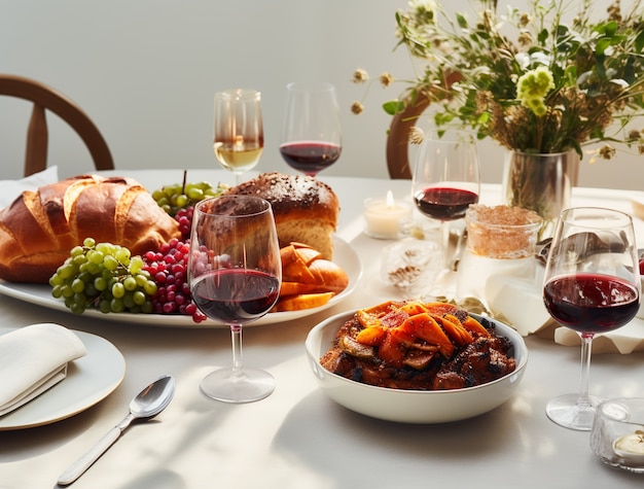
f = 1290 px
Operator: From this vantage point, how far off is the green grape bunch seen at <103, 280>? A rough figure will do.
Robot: About 150cm.
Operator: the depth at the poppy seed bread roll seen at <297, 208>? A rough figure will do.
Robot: About 166cm.
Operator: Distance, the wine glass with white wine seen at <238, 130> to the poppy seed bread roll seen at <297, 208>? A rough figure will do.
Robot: About 23cm.
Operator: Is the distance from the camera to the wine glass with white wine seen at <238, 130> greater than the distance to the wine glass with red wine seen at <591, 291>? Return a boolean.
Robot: True
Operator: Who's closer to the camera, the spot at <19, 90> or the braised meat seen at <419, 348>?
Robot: The braised meat seen at <419, 348>.
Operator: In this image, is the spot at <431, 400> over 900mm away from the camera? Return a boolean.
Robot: True
